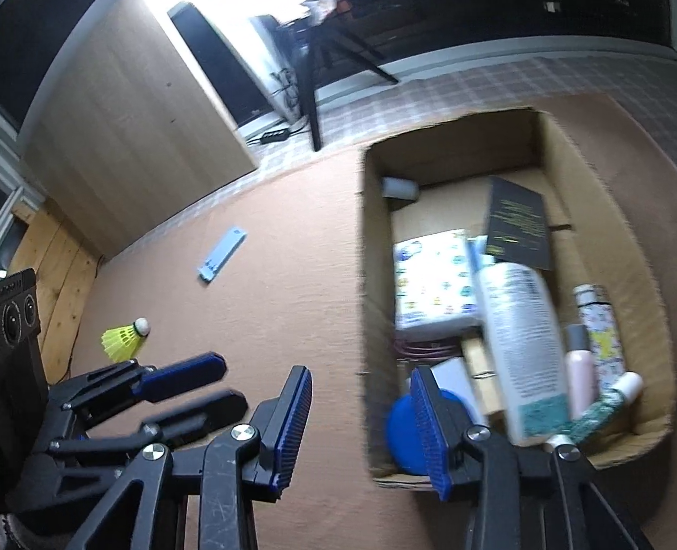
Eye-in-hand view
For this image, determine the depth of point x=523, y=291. roughly 6.6 in
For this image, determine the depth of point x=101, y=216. roughly 22.6 in
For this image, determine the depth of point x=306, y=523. roughly 7.2 in
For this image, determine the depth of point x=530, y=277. roughly 6.8 in
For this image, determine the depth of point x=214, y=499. roughly 1.9 in
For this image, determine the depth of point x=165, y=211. roughly 22.0 in
